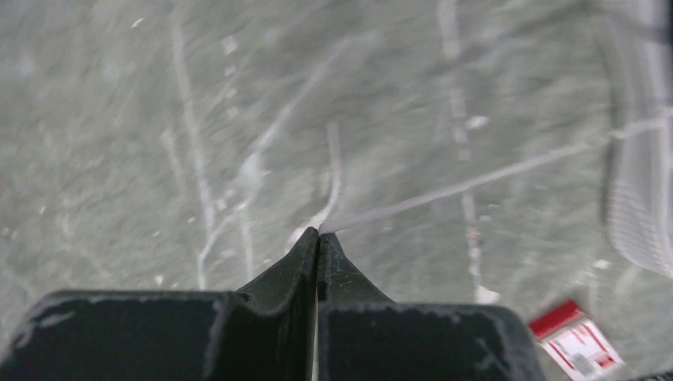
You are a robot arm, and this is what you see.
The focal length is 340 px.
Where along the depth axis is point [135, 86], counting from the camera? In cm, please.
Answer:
16.2 centimeters.
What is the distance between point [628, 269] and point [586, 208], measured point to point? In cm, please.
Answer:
6.7 centimeters.
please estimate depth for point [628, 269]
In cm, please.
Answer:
23.1 centimeters.
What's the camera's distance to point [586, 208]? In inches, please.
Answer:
8.2 inches.
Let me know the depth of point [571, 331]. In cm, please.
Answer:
23.0 centimeters.
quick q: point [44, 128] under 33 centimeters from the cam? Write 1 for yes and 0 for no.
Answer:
1
